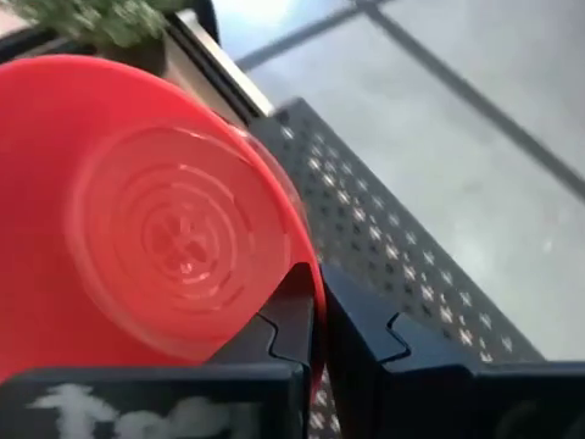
1. How distant is point (x=88, y=142) from point (x=339, y=361), in cm? Roughly is fine. Say it as you would aloud.
eleven centimetres
2. Checking: how far is point (x=88, y=142) from my camera right now, in cm? Roughly is fine. Say it as you would aloud.
thirteen centimetres
3. Estimate the distance from the camera to point (x=456, y=228). Report lengths in cm. Roughly is fine. Say it as you would aloud.
one hundred thirty-four centimetres
4. Range to point (x=547, y=288), in cm? Roughly is fine. Say it as you would aloud.
one hundred twenty-six centimetres
5. Which is the more distant of point (x=61, y=221) and point (x=339, y=361)?
point (x=61, y=221)
6. What's the as-the-crow-flies distance from point (x=455, y=246) to point (x=456, y=228), in cm? Roughly is fine. Say it as you would aloud.
seven centimetres
7. How much distance separates the camera from point (x=373, y=154), in cm? Roughly is fine. Say it as you would aloud.
one hundred forty-six centimetres
